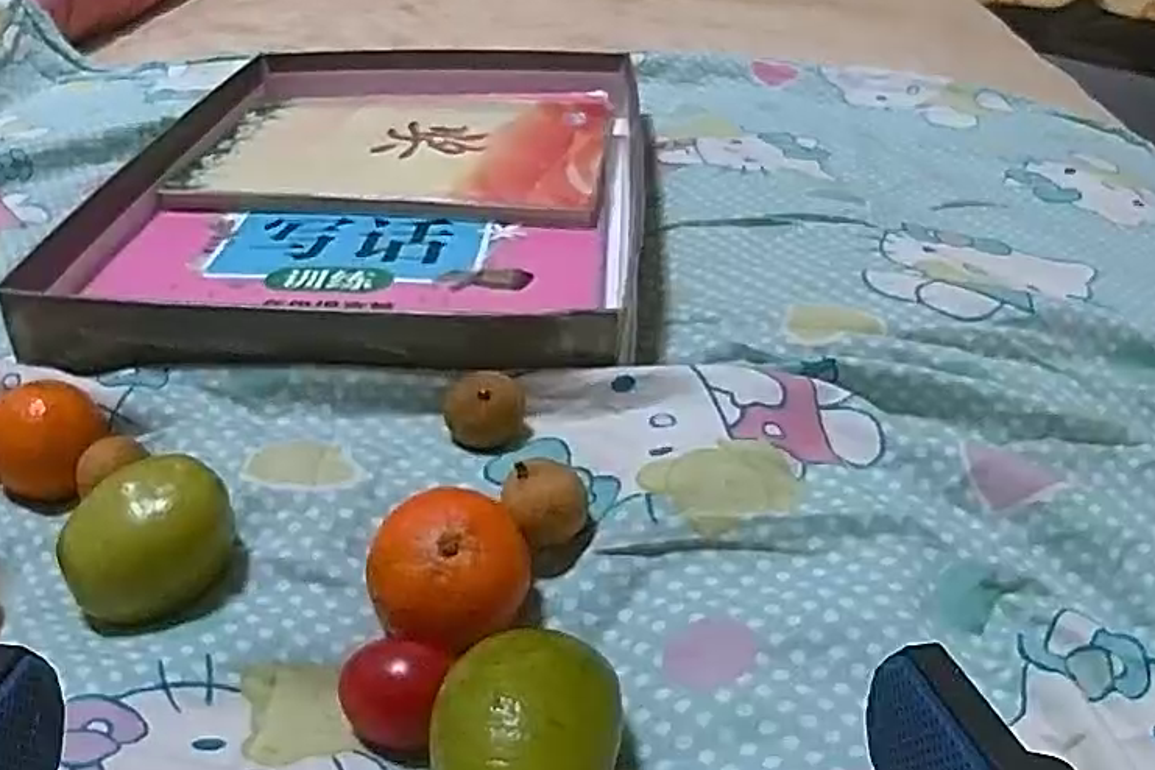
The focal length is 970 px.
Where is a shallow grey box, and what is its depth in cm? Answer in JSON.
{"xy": [321, 331], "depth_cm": 30.0}
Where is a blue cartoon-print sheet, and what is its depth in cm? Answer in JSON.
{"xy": [1038, 401], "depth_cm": 27.5}
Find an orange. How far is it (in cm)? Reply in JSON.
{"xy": [449, 565], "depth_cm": 22.4}
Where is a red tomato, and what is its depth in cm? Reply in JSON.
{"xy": [395, 689], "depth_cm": 20.8}
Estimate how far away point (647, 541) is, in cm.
24.4
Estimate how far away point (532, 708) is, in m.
0.180
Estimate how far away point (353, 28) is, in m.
0.721
